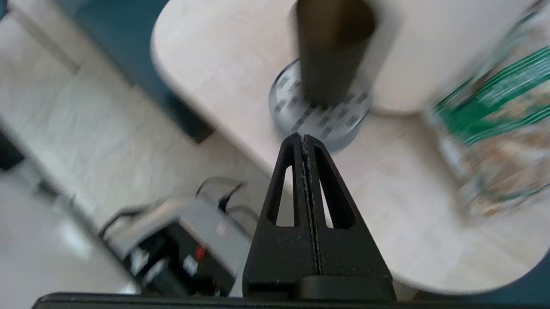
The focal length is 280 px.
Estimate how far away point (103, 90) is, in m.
1.361
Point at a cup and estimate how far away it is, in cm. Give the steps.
Position in the image: (333, 51)
Opposite edges: (298, 54), (364, 54)
Size in pixels = 364 - 298 = 66 px
Real size: about 6.0 cm
Distance from the camera = focal length * real size / size in pixels = 280 * 6.0 / 66 = 25.5 cm
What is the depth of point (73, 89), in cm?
138.5
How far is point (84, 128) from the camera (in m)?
1.287
